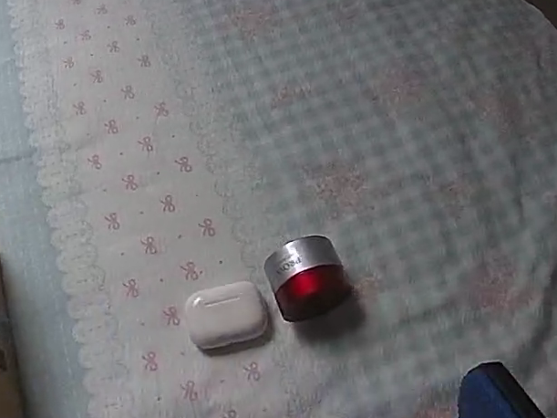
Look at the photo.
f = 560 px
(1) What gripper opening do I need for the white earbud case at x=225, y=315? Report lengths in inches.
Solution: roughly 2.4 inches
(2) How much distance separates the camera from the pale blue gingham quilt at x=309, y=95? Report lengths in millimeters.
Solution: Estimated at 482 millimeters.
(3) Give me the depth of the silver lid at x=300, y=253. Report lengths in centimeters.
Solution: Roughly 38.2 centimeters.
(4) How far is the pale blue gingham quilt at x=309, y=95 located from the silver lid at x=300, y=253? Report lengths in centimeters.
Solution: roughly 16.5 centimeters
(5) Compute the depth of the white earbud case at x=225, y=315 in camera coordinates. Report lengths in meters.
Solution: It's roughly 0.404 meters from the lens.
